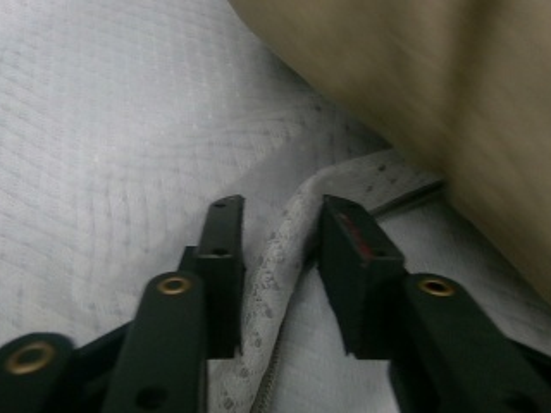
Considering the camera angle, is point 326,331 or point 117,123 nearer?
point 326,331

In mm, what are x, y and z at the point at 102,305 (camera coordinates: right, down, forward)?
(-49, 28, 103)

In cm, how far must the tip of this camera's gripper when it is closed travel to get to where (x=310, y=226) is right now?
1.7

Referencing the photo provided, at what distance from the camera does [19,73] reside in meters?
0.134

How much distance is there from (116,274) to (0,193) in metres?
0.048

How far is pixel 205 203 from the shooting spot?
10.7 cm

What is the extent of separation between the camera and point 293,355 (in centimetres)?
9.4

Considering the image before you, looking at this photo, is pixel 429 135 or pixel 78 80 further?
pixel 78 80

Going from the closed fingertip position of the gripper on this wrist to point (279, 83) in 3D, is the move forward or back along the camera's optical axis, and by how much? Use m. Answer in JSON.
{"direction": "forward", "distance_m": 0.030}

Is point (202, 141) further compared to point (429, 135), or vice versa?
point (202, 141)

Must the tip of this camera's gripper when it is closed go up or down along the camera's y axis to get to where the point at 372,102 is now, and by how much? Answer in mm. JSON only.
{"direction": "up", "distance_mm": 32}

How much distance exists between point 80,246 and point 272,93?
0.086 m

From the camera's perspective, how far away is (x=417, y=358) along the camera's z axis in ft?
0.213

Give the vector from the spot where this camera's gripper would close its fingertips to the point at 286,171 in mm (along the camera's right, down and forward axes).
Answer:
(3, -18, -1)

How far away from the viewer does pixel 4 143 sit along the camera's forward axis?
4.80 inches

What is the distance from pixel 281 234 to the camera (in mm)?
96

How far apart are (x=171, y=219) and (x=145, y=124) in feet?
0.136

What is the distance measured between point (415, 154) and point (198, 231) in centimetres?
6.0

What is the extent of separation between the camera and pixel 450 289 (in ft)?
0.228

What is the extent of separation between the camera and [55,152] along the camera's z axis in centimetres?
12.2

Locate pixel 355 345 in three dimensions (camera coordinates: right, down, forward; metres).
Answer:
(0.016, 0.028, 0.076)

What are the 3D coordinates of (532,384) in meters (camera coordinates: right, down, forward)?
(0.034, 0.023, 0.051)

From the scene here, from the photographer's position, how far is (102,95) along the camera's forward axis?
13.4 centimetres
